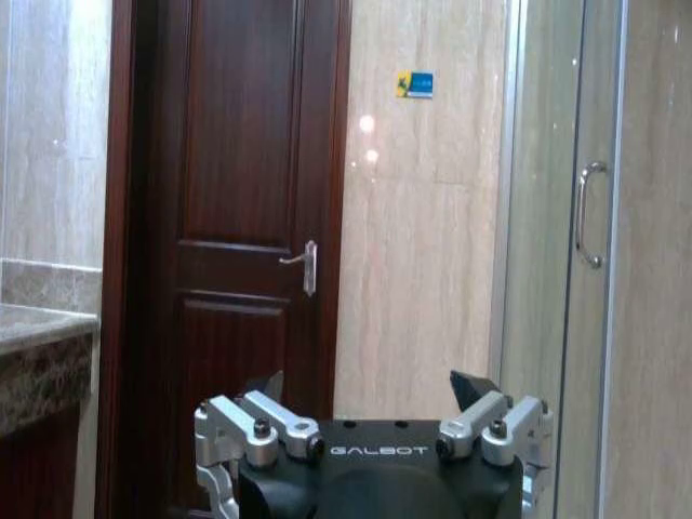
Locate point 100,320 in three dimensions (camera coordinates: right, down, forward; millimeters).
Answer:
(-875, 147, 1215)

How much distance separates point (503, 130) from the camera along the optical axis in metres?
1.155

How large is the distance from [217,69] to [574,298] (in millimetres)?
1283

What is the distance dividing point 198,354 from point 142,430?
1.036 ft

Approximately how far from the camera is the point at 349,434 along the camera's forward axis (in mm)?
143

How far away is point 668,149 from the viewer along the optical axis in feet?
3.701

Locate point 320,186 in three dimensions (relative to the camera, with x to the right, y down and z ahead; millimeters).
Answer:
(-107, -216, 1289)

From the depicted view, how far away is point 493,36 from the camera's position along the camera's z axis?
1.168m

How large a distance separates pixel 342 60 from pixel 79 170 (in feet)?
3.210

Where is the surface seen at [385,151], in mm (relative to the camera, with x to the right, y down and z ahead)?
(121, -286, 1182)

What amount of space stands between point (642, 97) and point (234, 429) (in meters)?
1.477

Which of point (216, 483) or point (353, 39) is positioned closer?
point (216, 483)

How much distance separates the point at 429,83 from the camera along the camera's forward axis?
1177mm

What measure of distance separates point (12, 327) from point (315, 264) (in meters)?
0.899

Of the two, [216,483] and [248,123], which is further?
[248,123]

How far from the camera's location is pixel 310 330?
1.289m

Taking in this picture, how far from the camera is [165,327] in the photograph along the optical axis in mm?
1319

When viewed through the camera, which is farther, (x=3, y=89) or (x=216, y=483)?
(x=3, y=89)

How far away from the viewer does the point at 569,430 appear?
0.741m

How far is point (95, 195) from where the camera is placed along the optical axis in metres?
1.236

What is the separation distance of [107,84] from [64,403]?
828mm
